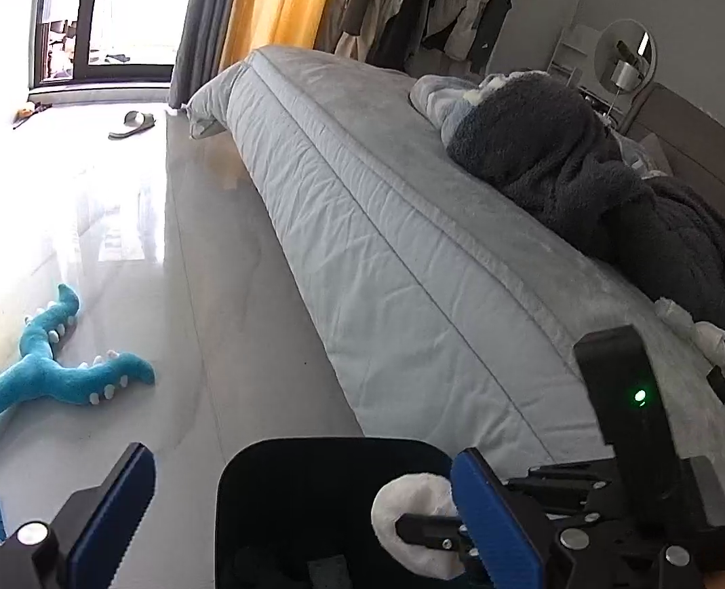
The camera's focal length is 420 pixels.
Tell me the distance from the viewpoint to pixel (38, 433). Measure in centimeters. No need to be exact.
46 centimeters
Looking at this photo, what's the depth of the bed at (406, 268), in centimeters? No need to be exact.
42 centimeters
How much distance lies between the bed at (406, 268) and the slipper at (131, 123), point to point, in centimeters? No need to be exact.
144 centimeters
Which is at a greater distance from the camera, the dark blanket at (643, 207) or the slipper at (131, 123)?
The slipper
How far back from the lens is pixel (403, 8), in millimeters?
1506 millimeters
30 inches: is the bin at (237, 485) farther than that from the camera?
No
